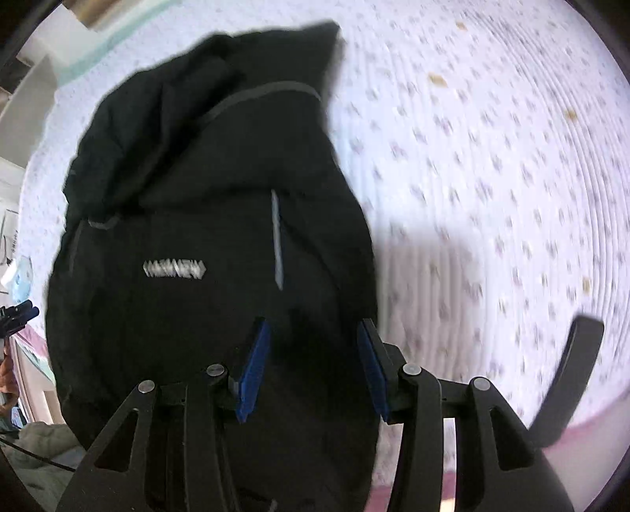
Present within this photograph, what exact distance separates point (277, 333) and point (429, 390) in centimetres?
12.1

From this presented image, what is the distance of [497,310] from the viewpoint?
0.145 m

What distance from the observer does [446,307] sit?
15.9 centimetres

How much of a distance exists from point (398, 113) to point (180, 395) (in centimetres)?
25.0

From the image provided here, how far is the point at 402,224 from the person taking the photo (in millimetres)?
174

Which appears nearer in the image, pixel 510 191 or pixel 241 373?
pixel 241 373

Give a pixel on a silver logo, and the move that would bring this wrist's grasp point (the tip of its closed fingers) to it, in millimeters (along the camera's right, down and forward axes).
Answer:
[175,270], offset (-122, -30, 58)

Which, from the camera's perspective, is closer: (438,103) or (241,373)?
(241,373)

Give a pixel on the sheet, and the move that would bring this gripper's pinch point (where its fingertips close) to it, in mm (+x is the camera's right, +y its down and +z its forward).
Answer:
(492, 158), offset (159, -130, 30)

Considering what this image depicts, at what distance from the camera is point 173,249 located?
0.191 meters

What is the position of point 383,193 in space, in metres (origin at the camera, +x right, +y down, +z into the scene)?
(0.054, -0.054, 0.180)

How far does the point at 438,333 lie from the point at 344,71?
0.903 ft

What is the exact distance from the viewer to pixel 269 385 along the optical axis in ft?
0.515

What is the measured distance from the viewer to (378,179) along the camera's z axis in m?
0.182

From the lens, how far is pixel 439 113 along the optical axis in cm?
17.1

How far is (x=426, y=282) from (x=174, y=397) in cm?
16.9

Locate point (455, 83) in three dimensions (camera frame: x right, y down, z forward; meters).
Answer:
(0.153, -0.194, 0.174)

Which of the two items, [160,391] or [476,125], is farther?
[476,125]

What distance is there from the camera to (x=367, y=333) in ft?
0.334
